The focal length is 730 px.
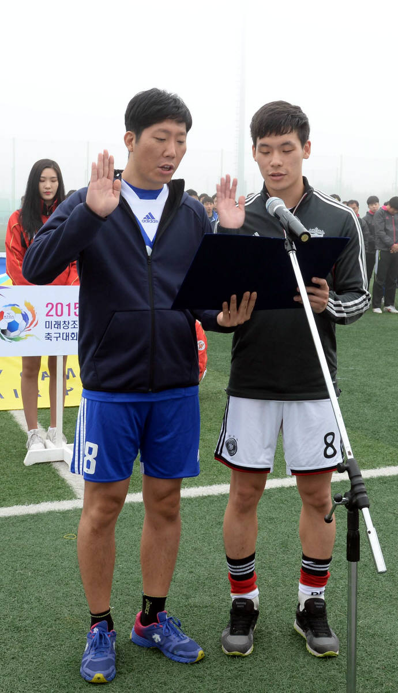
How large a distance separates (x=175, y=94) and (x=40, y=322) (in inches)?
101

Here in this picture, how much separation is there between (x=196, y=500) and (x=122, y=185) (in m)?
2.15

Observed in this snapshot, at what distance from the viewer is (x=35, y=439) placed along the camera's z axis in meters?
4.84

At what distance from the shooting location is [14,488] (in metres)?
4.27

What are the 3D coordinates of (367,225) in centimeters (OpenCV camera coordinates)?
(326, -233, 1407)

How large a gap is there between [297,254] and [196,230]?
1.73 ft

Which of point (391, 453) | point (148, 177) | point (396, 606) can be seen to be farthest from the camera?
point (391, 453)

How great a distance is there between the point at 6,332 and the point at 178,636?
255cm

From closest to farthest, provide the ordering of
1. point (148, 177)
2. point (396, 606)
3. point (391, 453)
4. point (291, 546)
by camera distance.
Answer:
point (148, 177) < point (396, 606) < point (291, 546) < point (391, 453)

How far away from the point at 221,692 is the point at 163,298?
133 cm

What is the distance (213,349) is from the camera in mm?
9117

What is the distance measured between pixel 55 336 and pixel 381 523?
7.55 ft

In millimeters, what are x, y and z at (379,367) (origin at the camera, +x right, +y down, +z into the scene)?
(1978, 224, 7977)

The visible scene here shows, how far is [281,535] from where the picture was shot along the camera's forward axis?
3635 mm

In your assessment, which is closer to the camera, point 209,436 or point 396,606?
point 396,606

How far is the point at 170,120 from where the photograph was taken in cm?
236

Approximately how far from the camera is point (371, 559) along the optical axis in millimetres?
3357

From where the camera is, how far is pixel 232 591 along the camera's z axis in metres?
2.83

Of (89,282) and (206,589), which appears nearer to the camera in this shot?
(89,282)

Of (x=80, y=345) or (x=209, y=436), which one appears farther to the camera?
(x=209, y=436)

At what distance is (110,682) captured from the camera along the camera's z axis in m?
2.49

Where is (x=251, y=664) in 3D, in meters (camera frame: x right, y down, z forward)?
(0.19, 1.14, 2.62)

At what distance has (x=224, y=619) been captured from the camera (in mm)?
2910
